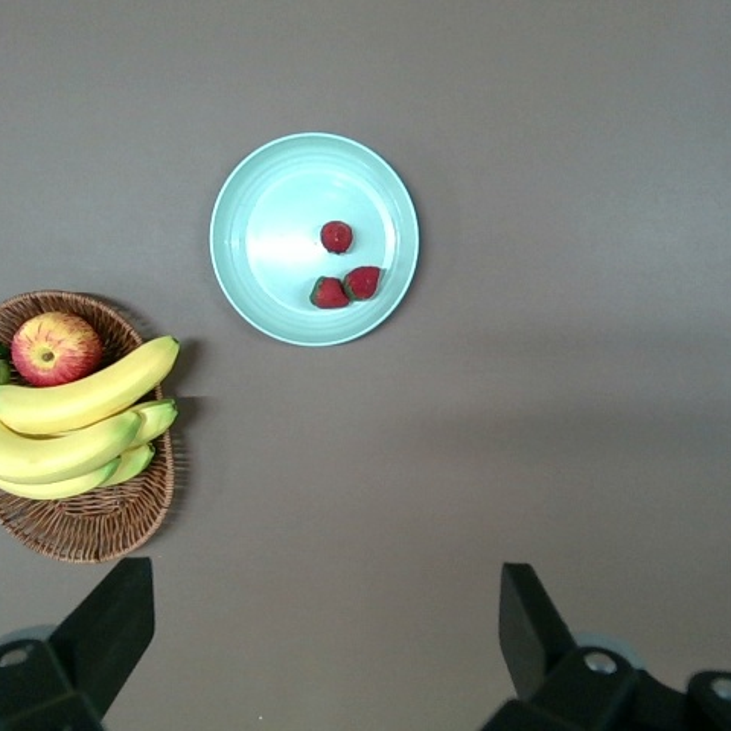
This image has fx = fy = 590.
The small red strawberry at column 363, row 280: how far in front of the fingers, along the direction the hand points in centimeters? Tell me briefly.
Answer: 40.4 cm.
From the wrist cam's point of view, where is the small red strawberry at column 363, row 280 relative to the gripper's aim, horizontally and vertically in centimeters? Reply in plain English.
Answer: Needs 0.7 cm right and 11.3 cm up to point at the small red strawberry at column 363, row 280.
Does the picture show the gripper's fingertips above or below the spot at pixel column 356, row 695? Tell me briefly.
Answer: The gripper's fingertips appear above the spot at pixel column 356, row 695 in the picture.
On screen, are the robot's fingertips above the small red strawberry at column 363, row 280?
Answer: No.
